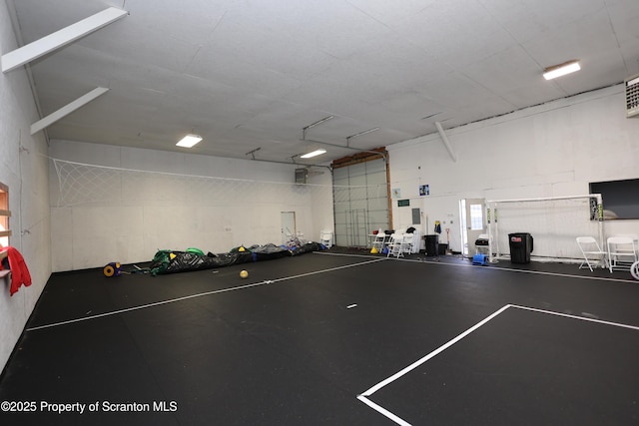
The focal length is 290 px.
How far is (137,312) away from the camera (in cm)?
425

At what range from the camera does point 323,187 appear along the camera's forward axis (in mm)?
13562

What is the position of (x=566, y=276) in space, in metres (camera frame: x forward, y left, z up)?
(5.57, -4.69, -1.21)

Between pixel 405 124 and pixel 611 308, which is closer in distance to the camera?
pixel 611 308

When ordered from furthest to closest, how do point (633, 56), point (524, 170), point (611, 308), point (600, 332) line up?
point (524, 170) > point (633, 56) > point (611, 308) > point (600, 332)

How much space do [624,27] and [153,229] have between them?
38.8 feet

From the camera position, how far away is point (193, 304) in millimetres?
4566

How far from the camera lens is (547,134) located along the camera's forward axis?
7141 millimetres

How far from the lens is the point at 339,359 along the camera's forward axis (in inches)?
105

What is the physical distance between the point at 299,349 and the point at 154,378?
126 cm

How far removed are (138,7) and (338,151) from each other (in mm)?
8382

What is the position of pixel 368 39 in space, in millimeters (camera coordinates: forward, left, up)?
(4277, -721, 2536)

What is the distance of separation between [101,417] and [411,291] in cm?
421

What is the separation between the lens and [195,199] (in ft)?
35.3

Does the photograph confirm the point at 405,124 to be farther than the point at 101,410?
Yes

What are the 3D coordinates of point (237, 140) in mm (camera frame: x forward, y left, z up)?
(9266, 2605, 2305)

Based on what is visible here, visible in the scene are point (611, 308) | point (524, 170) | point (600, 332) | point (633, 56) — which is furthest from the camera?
point (524, 170)

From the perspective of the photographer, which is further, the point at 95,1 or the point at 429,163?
the point at 429,163

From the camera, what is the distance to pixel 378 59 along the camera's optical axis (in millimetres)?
4836

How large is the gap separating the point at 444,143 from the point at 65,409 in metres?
9.40

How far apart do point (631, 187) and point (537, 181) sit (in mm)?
2444

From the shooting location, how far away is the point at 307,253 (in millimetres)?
10867

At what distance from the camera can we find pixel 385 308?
4.08 m
